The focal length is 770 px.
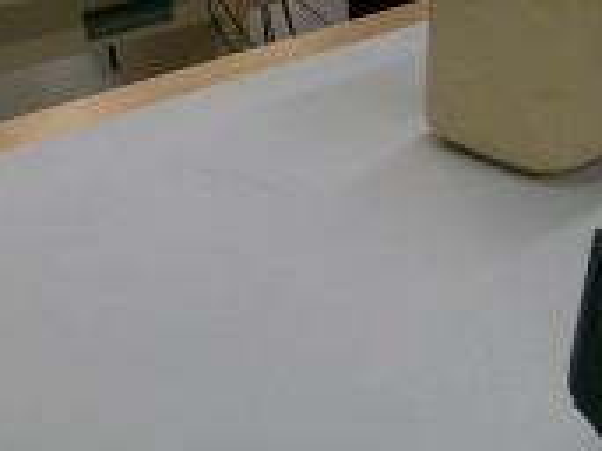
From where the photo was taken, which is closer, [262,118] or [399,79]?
[262,118]

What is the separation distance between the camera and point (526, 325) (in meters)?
0.266

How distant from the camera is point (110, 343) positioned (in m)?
0.253

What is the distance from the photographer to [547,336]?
0.262 m

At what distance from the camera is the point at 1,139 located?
1.507ft

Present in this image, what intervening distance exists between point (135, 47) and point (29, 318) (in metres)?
1.821

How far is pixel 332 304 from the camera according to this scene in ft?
0.903

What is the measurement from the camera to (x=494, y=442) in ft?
0.723

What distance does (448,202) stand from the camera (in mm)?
340

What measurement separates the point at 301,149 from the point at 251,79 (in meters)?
0.111

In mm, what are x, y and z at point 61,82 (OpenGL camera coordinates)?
(-709, 423, -2181)

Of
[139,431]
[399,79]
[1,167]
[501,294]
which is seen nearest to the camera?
[139,431]

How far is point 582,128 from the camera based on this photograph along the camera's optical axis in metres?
0.342

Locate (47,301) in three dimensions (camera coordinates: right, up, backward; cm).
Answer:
(-9.4, -2.8, -27.4)

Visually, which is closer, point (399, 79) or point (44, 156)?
point (44, 156)

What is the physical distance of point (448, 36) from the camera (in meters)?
0.354

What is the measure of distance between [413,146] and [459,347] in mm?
155

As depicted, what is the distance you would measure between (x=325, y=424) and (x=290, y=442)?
0.040 ft

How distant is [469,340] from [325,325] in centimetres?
4.6

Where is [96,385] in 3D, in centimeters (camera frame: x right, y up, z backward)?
(-6.5, -5.1, -23.6)

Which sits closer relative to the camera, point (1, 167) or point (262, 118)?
point (1, 167)

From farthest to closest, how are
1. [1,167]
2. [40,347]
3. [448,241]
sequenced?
[1,167], [448,241], [40,347]

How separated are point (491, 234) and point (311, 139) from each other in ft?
0.390
